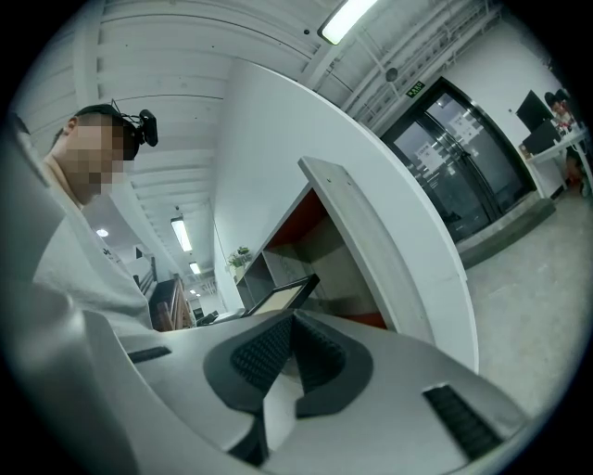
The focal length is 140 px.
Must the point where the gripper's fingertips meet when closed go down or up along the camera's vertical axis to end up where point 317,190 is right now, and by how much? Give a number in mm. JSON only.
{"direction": "up", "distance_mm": 117}

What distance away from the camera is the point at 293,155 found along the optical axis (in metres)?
0.399

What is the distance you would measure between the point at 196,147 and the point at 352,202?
5.479 feet

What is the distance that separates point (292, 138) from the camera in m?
0.386

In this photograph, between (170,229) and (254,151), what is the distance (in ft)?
8.529

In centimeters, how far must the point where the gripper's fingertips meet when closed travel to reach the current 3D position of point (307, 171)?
17.5

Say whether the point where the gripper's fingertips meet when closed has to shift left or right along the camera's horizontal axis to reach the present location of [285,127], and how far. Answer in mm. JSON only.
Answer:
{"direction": "left", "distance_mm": 35}

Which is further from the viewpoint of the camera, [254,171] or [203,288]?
[203,288]

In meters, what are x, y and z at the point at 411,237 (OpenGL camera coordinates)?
(0.202, -0.001, -0.209)

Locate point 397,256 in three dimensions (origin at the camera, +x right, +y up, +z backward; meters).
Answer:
(0.170, -0.034, -0.210)

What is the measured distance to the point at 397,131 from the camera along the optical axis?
1.775 metres

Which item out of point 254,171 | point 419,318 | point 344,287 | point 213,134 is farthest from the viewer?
point 213,134

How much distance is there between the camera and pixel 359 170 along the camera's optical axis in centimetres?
26.1

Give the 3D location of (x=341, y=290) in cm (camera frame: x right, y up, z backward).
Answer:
(11.6, -14.6, -35.3)

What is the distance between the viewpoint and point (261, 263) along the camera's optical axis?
512mm

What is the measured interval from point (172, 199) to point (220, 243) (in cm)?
103.9

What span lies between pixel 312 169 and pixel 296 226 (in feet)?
0.502

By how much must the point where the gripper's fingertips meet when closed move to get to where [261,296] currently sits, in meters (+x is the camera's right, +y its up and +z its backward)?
(-0.156, -0.214, -0.479)

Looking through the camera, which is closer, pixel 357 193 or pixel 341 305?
pixel 357 193

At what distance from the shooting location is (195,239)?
269.9cm

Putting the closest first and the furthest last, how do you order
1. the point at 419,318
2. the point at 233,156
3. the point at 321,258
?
the point at 419,318 → the point at 321,258 → the point at 233,156

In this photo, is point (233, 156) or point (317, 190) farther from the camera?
point (233, 156)

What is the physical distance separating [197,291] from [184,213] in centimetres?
354.5

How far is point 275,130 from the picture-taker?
437 mm

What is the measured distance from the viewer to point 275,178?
493mm

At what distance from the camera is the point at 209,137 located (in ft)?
3.954

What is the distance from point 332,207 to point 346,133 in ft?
0.715
